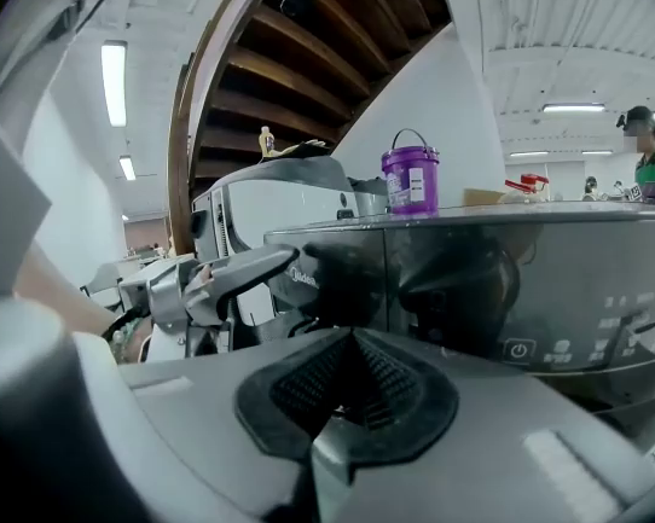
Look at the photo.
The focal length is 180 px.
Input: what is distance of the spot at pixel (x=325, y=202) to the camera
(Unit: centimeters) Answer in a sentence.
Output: The estimated depth of the spot at pixel (x=325, y=202) from the camera is 54.7 cm.
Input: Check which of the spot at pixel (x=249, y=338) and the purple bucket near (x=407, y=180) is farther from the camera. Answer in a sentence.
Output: Looking at the spot at pixel (x=249, y=338) and the purple bucket near (x=407, y=180), the one further back is the purple bucket near (x=407, y=180).
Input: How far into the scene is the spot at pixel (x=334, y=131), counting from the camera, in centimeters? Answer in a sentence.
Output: The estimated depth of the spot at pixel (x=334, y=131) from the camera is 153.9 cm.
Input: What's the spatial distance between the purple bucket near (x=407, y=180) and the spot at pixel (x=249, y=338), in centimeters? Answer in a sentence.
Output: As the crow flies, the purple bucket near (x=407, y=180) to the spot at pixel (x=249, y=338) is 45.3 cm.
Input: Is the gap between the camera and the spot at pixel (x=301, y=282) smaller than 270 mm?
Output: Yep.
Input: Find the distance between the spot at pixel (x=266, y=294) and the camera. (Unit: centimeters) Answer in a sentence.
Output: The camera sees the spot at pixel (x=266, y=294) at a depth of 53.6 cm.
